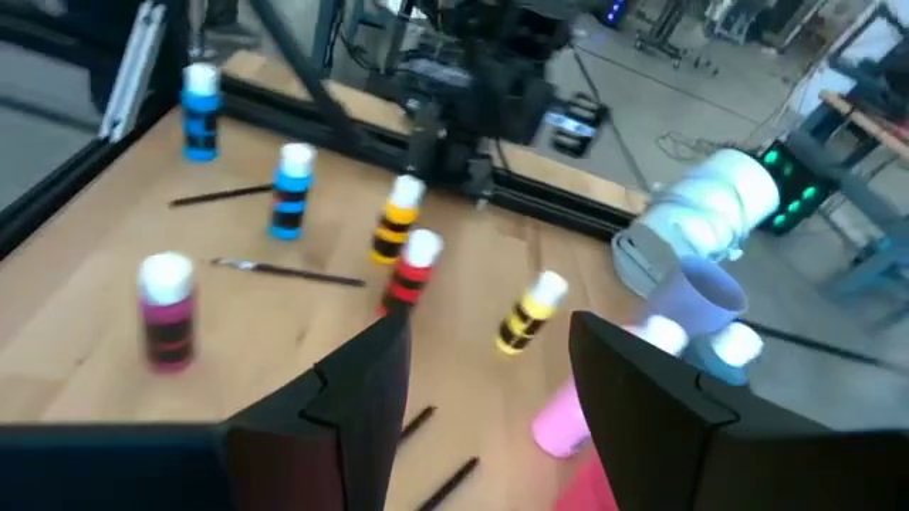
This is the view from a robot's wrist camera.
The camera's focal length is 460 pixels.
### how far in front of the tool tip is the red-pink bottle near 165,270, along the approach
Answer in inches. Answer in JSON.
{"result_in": 7}

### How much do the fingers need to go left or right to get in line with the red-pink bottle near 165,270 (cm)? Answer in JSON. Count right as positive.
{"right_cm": -19}

